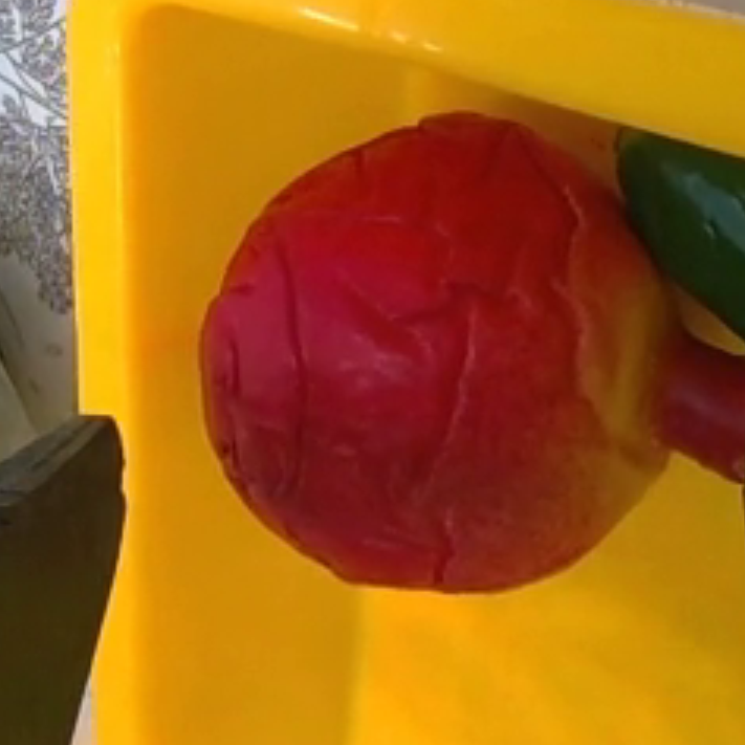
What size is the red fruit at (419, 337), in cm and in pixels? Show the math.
True size: about 6.1 cm
Endpoints: (289, 186), (595, 541)
Size in pixels = sqrt((595 - 289)^2 + (541 - 186)^2) = 469 px
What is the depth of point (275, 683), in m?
0.241
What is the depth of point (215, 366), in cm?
16.0
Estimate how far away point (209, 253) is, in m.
0.188
